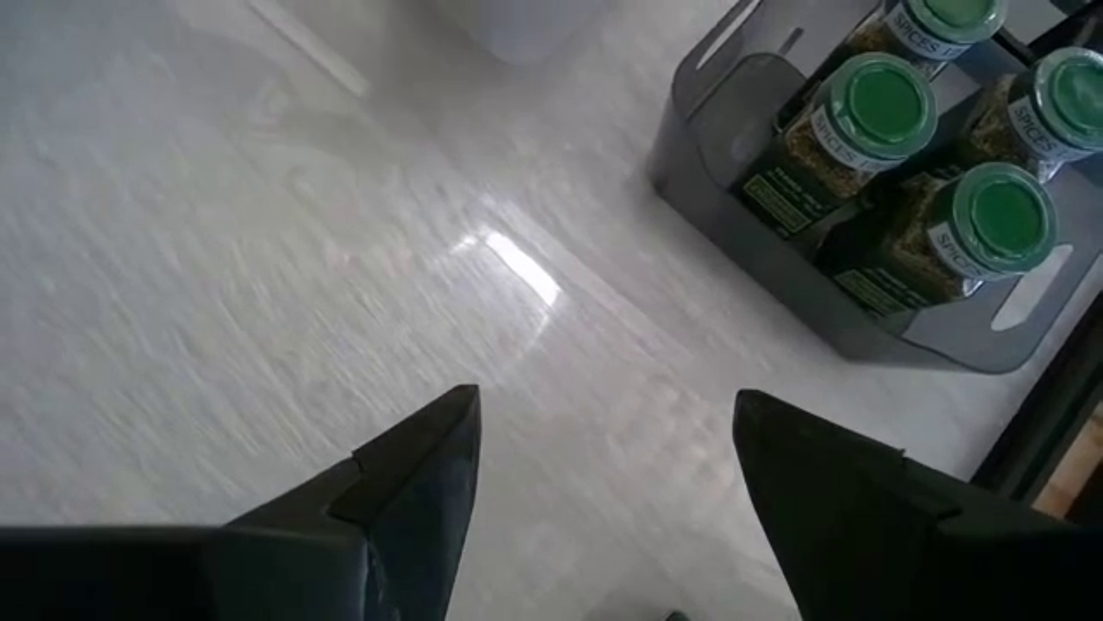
Operator: If the camera had to face the small dark green-labelled container located at (962, 233) squarely, which way would it rotate, left or right?
Robot: right
Operator: In a per-half count of items, which half's total, right or left, does the grey jar tray located at (736, 80) not add to?
Robot: left
